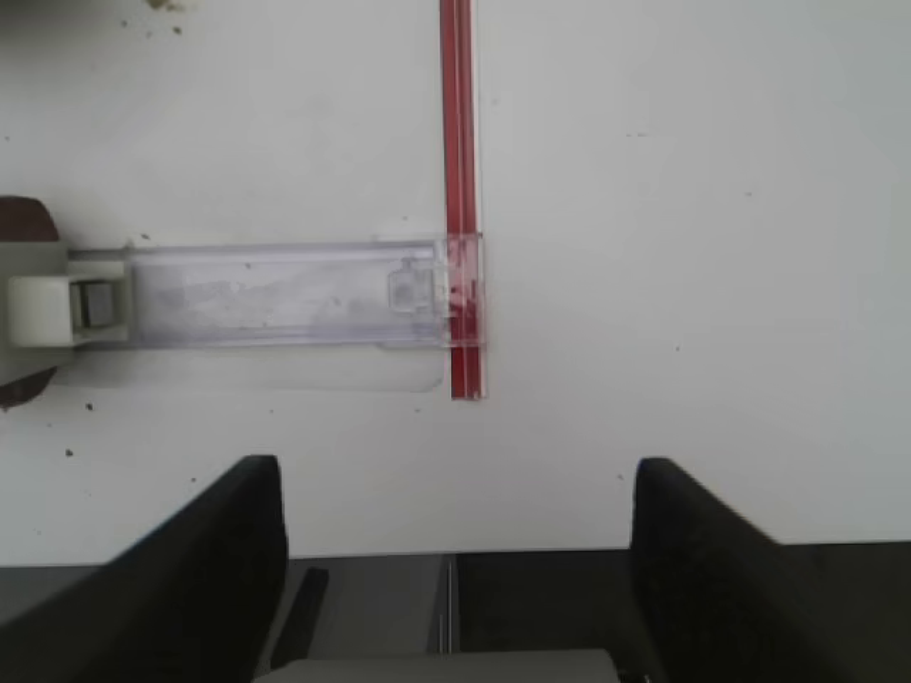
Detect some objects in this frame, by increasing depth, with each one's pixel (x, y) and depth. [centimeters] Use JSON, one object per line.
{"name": "white plastic device", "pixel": [50, 306], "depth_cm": 19.1}
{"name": "red strip", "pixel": [450, 114], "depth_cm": 23.1}
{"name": "clear plastic box", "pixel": [412, 292], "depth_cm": 23.6}

